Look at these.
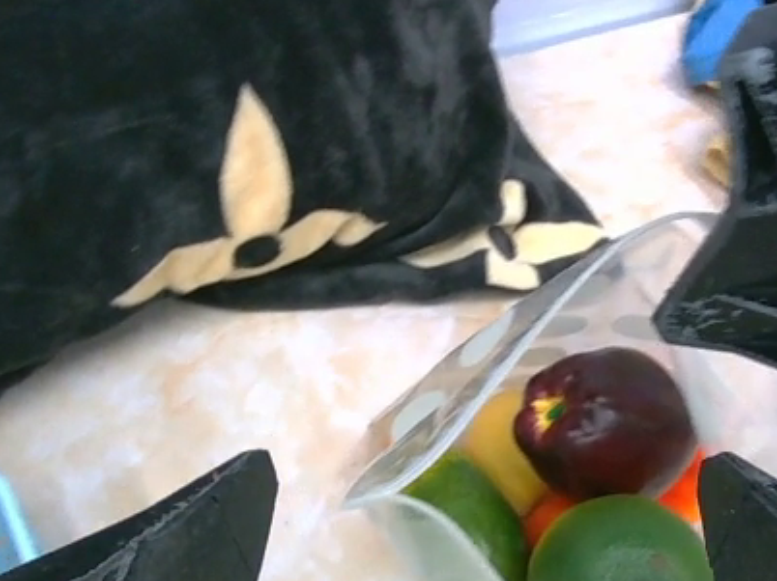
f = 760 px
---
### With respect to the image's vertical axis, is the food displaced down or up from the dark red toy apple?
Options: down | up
down

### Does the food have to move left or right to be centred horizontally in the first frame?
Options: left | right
left

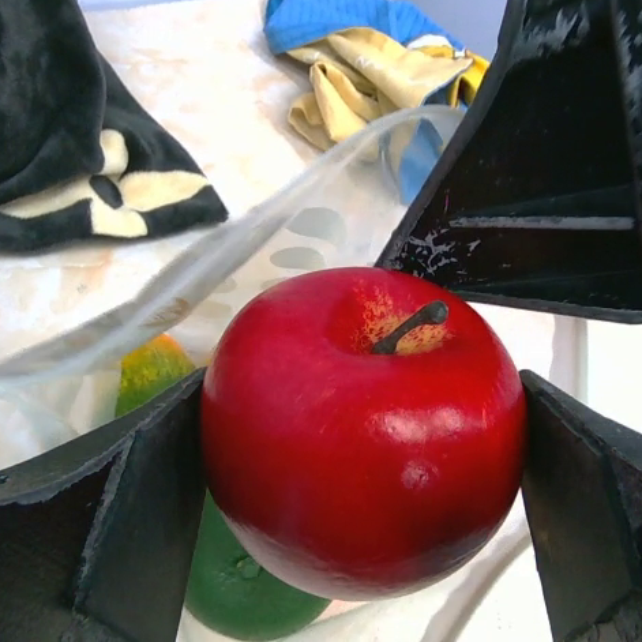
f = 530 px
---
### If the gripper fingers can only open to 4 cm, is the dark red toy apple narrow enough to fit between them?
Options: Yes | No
No

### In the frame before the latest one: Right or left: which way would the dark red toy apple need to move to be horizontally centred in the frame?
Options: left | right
left

